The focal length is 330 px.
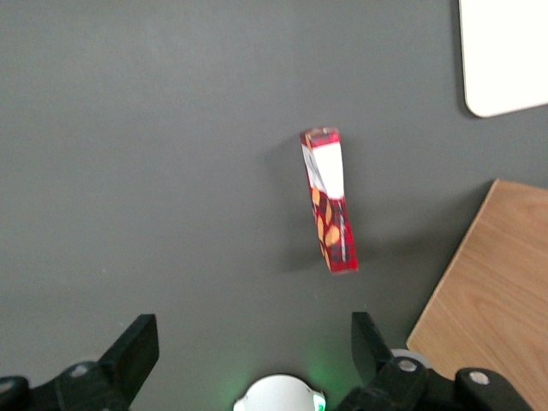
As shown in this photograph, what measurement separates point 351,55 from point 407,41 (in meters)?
0.087

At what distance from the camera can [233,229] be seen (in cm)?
58.5

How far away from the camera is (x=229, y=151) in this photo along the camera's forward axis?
1.798 ft

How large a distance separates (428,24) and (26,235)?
0.752 m

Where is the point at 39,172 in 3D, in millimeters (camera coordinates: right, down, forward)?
(-396, -63, 551)

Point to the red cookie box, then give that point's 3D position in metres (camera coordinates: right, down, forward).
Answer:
(330, 201), at (0.077, -0.012, 0.472)

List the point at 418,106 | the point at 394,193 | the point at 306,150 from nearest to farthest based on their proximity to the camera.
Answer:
the point at 306,150
the point at 418,106
the point at 394,193

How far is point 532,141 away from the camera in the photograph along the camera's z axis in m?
0.553

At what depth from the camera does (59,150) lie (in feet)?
1.780

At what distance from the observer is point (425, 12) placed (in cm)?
49.8

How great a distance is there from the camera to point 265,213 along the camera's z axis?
57.8 cm

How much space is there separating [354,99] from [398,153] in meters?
0.117

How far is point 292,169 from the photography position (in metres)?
0.558

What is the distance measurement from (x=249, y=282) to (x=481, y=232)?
409 millimetres

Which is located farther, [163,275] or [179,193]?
[163,275]

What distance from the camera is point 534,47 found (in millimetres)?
512

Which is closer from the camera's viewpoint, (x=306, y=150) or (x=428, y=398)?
(x=428, y=398)

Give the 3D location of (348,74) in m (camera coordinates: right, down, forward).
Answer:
(0.112, -0.212, 0.520)
